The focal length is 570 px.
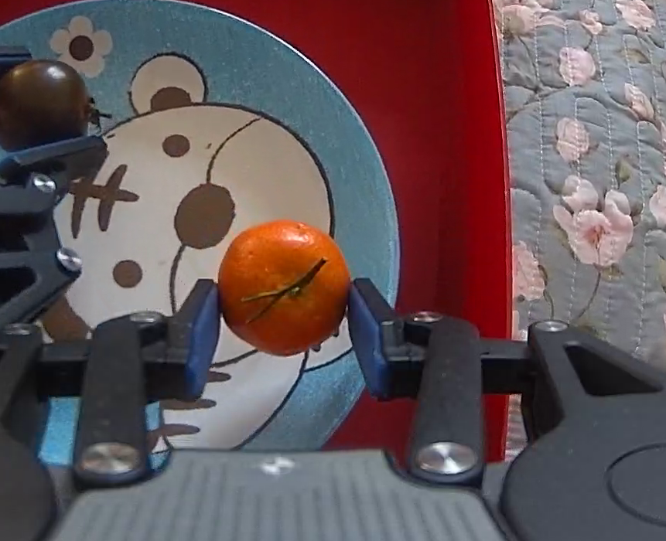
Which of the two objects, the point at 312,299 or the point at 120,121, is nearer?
the point at 312,299

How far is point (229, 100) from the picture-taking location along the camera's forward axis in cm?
22.5

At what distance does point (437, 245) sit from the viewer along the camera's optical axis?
228mm

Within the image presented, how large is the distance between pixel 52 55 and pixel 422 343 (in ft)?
0.643

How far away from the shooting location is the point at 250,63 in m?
0.217

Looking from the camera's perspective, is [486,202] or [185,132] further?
[185,132]

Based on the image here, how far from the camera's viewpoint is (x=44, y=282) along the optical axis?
12.4 centimetres

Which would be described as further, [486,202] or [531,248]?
[531,248]

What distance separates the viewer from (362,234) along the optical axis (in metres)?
0.200

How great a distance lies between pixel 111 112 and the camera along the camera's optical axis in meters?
0.221

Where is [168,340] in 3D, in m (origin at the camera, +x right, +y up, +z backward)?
(-0.030, -0.014, -0.103)

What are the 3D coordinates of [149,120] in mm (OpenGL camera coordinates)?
(-75, 60, -222)

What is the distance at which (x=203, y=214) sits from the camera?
8.43 inches

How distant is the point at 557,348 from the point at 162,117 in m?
0.187

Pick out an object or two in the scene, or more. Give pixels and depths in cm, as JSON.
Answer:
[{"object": "orange", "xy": [285, 284], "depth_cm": 13.8}]

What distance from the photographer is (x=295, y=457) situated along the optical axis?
6.3 cm

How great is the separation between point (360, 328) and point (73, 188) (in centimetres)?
14.1

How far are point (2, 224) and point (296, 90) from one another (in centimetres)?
12.7
